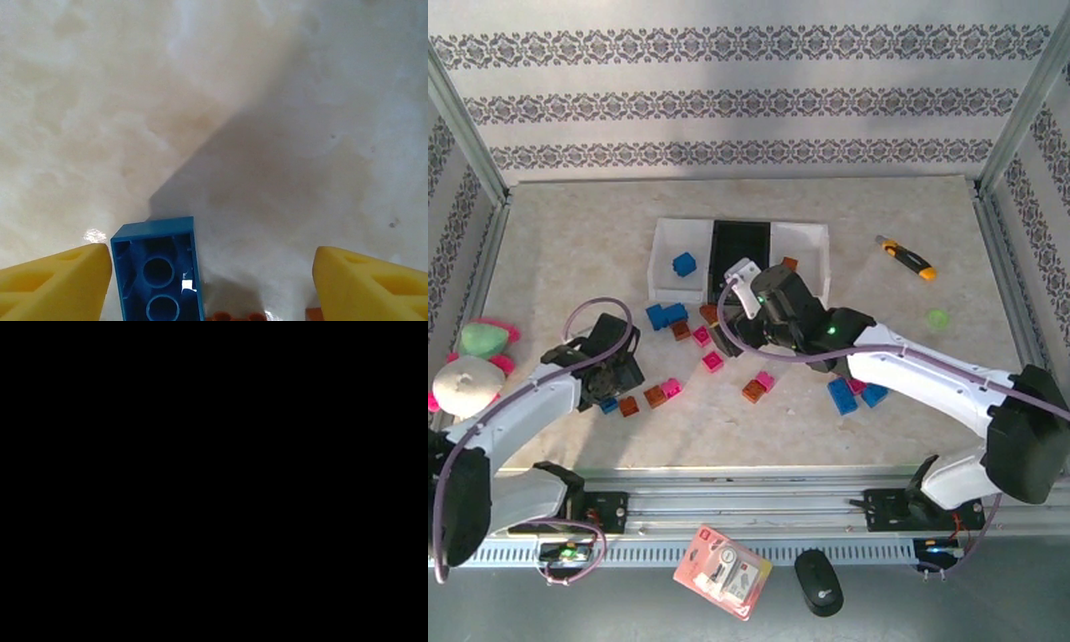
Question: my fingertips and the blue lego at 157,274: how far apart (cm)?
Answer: about 2.7 centimeters

